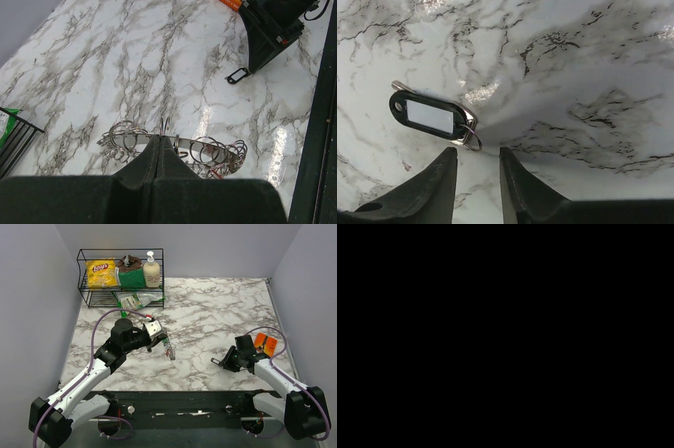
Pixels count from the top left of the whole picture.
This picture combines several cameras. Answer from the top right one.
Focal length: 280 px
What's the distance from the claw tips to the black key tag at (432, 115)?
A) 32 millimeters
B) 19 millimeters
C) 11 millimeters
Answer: A
